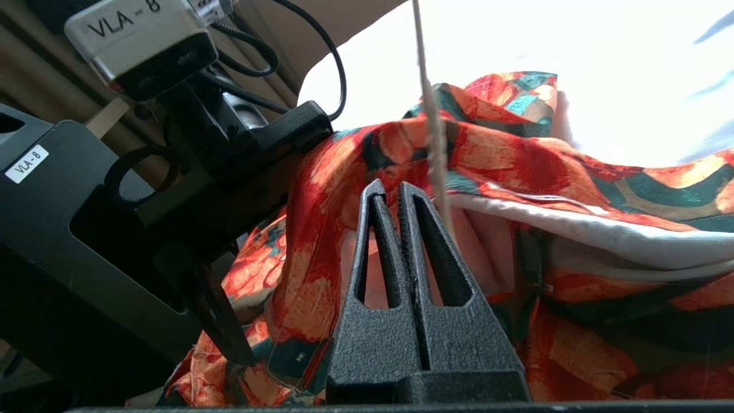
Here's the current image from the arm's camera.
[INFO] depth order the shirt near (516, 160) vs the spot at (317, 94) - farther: The spot at (317, 94).
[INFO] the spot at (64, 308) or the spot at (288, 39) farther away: The spot at (288, 39).
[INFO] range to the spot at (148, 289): 14.3 inches.
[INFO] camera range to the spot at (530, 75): 13.9 inches.
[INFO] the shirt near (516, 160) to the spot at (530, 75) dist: 7.2 inches.
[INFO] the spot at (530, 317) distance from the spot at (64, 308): 13.5 inches.
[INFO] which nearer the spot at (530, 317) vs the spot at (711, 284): The spot at (711, 284).
